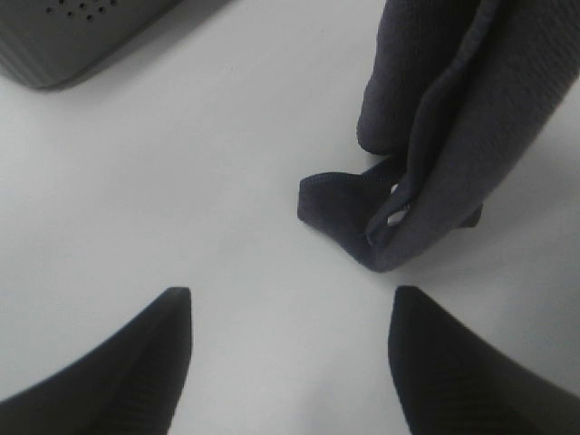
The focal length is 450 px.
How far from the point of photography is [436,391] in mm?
91

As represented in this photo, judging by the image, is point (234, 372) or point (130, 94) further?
point (130, 94)

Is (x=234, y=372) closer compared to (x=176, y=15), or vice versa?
(x=234, y=372)

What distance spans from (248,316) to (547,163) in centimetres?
16.9

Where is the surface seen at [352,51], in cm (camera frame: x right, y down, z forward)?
(3.8, -9.2, 27.8)

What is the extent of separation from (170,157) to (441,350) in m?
0.203

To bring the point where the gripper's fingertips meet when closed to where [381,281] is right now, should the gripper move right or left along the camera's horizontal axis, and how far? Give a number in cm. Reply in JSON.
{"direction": "right", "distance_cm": 4.3}

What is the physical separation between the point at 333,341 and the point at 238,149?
116 millimetres

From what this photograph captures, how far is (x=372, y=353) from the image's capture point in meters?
0.205

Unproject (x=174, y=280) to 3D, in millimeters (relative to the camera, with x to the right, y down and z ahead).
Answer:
(-58, 40, 229)

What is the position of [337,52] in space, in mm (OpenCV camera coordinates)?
(29, -92, 279)

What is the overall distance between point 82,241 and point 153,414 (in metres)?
0.173

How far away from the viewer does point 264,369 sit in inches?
8.17

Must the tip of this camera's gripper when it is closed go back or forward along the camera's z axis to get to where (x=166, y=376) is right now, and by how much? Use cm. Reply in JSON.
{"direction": "back", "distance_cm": 2.2}

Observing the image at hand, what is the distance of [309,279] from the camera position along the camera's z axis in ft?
0.727

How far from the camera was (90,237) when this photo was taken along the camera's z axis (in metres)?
0.243

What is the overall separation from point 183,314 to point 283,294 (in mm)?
113

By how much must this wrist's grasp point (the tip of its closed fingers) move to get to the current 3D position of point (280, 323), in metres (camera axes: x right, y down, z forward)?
(-0.005, 0.026, 0.094)

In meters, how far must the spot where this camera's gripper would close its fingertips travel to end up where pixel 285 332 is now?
0.097

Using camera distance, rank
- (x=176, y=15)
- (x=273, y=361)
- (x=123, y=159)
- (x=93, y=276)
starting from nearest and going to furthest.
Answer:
(x=273, y=361), (x=93, y=276), (x=123, y=159), (x=176, y=15)

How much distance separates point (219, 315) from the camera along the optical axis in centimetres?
21.9

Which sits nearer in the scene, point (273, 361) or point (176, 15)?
point (273, 361)

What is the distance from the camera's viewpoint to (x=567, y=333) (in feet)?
0.659

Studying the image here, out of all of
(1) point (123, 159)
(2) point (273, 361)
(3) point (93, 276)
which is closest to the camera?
(2) point (273, 361)

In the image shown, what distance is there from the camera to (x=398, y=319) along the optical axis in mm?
113

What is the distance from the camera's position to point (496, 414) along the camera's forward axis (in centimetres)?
6.7

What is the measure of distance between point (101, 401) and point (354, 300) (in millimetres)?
160
